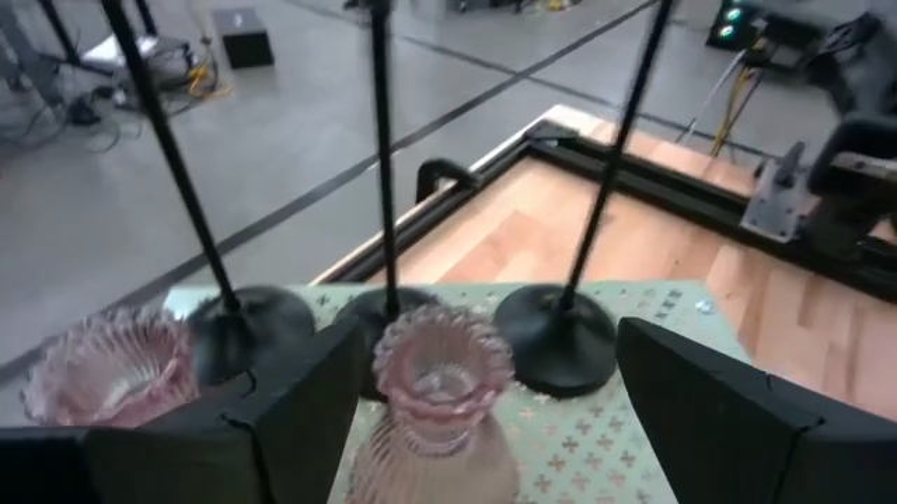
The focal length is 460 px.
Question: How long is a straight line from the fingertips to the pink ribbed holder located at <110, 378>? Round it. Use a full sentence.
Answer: The distance from the fingertips to the pink ribbed holder located at <110, 378> is 11 cm.

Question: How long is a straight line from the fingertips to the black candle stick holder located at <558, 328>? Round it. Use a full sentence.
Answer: The distance from the fingertips to the black candle stick holder located at <558, 328> is 12 cm.

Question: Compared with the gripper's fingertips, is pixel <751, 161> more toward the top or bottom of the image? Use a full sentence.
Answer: Pixel <751, 161> is nearer the top of the image than the gripper's fingertips.

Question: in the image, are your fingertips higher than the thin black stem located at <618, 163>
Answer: No.

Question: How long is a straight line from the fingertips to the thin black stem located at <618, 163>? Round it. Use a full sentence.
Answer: The distance from the fingertips to the thin black stem located at <618, 163> is 10 cm.

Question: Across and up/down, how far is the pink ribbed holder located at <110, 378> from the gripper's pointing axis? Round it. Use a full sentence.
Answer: To center the pink ribbed holder located at <110, 378> on the tool axis, the gripper moves 11 cm left and 2 cm down.

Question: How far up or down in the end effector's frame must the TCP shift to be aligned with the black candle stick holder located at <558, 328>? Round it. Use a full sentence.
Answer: For the arm to point straight at the black candle stick holder located at <558, 328>, its up/down shift in gripper coordinates is 5 cm down.

